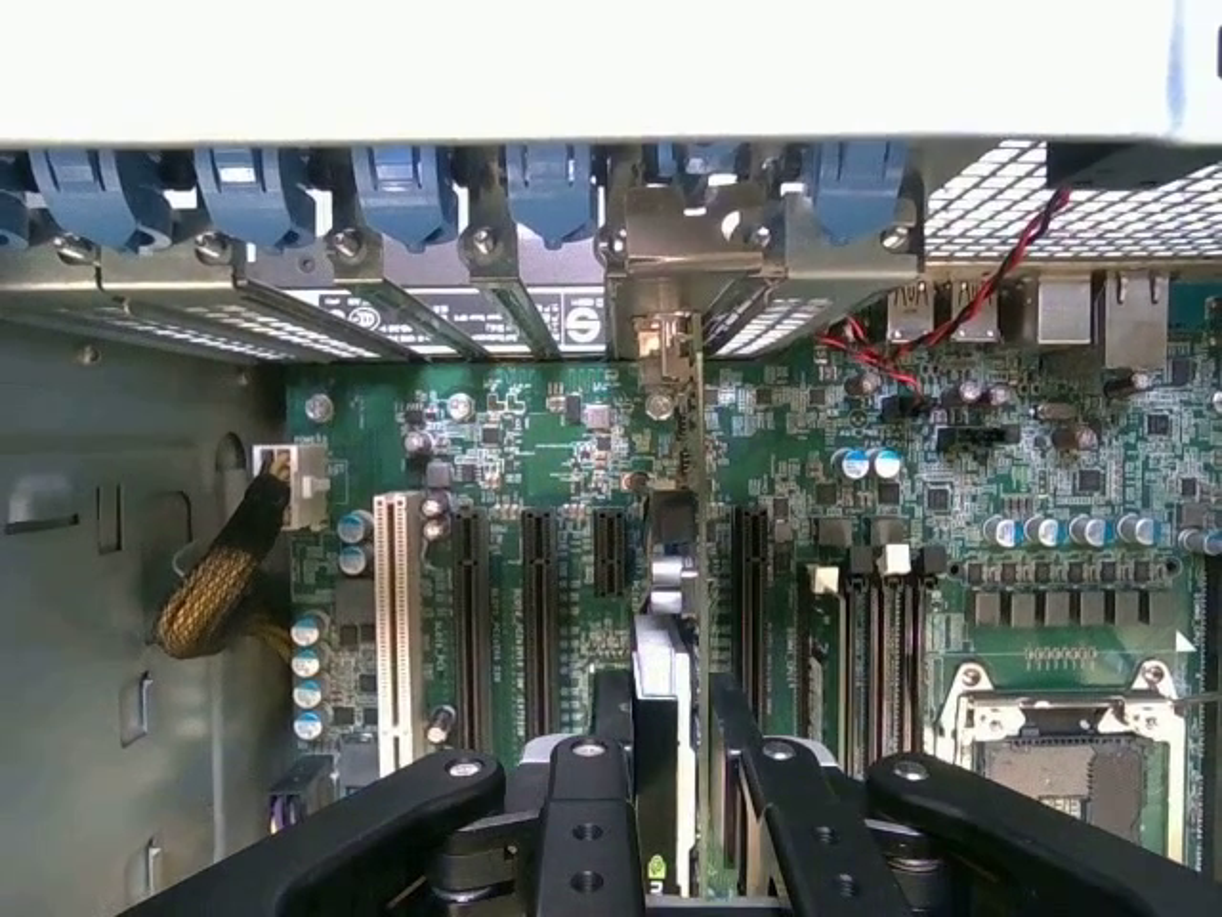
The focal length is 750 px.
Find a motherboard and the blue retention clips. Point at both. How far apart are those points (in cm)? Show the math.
Motherboard: at (1070, 495), depth ≈ 22.3 cm
Blue retention clips: at (554, 190), depth ≈ 10.0 cm
Offset in the image plane ≈ 15.2 cm
Depth offset = 22.3 - 10.0 = 12.3 cm
Distance = √(offset in the image plane² + depth offset²) = √(15.2² + 12.3²) = 19.6 cm
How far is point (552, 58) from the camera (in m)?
0.068
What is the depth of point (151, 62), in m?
0.068
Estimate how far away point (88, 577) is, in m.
0.149
